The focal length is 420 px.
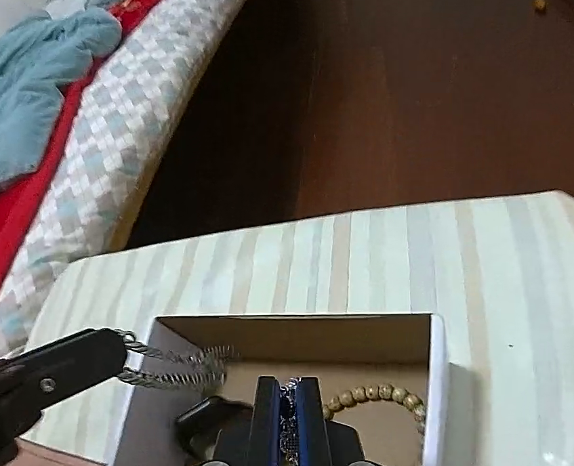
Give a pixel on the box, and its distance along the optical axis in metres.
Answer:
(437, 398), 0.161 metres

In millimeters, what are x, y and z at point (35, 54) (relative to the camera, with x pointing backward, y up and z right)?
(-820, 455, -604)

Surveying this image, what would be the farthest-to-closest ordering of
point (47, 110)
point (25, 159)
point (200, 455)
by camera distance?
point (47, 110), point (25, 159), point (200, 455)

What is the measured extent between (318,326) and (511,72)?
1.133 meters

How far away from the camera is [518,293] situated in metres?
0.237

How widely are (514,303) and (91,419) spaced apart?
35.2cm

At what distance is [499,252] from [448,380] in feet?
0.314

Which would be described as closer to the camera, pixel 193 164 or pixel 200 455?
pixel 200 455

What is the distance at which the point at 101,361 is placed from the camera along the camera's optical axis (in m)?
0.138

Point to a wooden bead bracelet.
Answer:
(378, 394)

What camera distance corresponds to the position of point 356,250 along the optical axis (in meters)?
0.312

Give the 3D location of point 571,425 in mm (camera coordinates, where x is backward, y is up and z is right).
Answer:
(-177, -103, 162)

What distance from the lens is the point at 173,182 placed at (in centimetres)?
128.4

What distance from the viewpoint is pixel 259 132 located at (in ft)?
4.157

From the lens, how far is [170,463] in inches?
9.62

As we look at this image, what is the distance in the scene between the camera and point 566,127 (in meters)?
0.833

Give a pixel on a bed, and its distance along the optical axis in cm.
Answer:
(87, 107), 68.1 cm

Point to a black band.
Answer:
(209, 418)

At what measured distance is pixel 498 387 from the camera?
0.211 metres

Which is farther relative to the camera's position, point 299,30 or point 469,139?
point 299,30

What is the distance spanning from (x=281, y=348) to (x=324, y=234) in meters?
0.110
